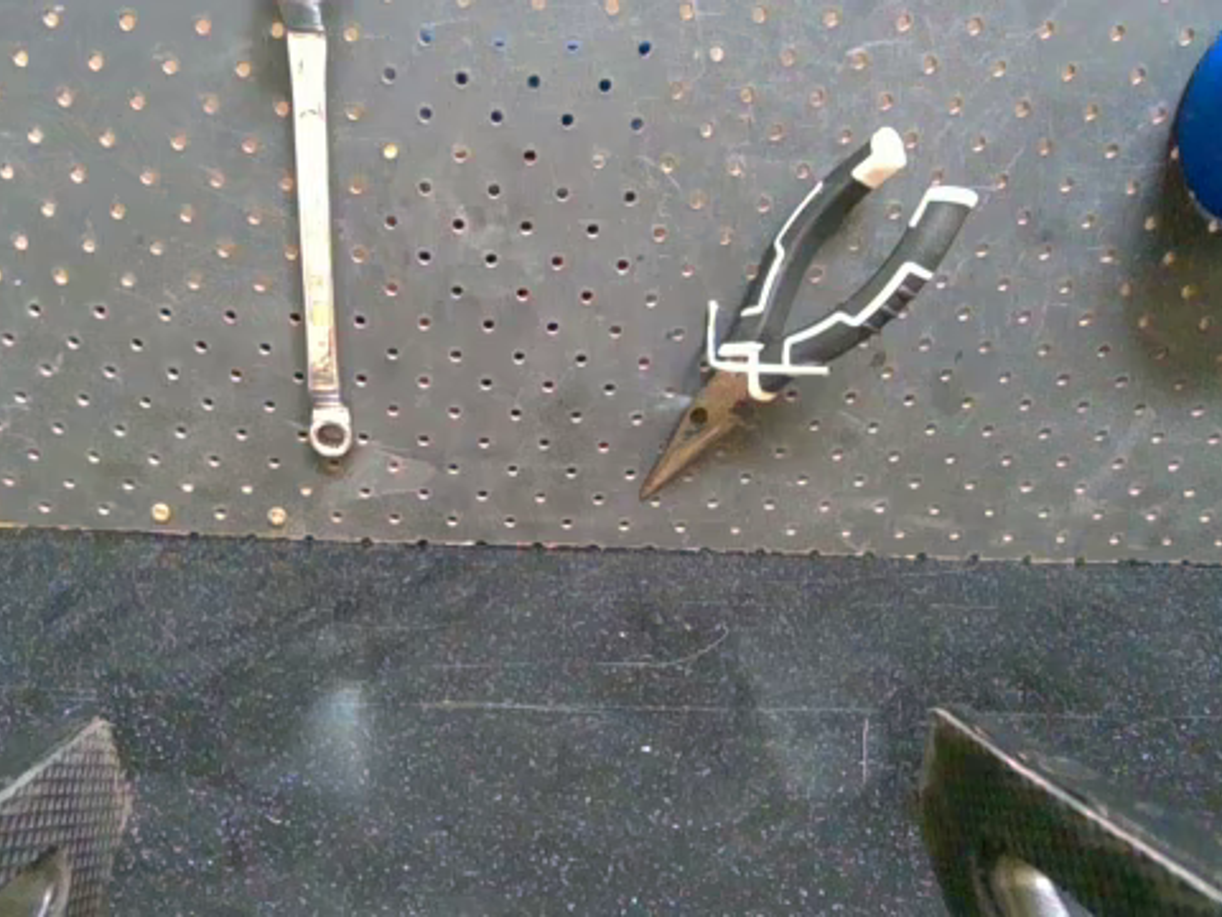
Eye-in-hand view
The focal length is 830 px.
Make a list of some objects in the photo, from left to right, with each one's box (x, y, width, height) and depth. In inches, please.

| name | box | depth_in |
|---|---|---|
| metal wrench | [280, 0, 74, 458] | 13.8 |
| black needle-nose pliers | [639, 127, 339, 372] | 12.5 |

